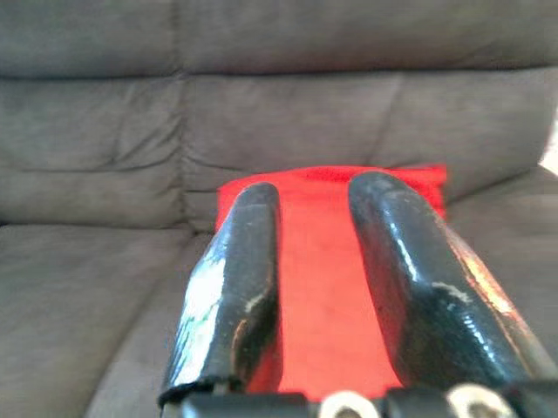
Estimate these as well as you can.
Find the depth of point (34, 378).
46.1 cm
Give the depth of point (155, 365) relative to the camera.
46.7 cm
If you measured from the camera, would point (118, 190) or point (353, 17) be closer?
point (353, 17)
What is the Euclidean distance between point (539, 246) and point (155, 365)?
54.5 cm
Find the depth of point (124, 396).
44.0 cm
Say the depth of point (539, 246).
48.7 cm
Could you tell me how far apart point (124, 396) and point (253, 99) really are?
51.1 cm
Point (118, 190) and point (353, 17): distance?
57.3 cm
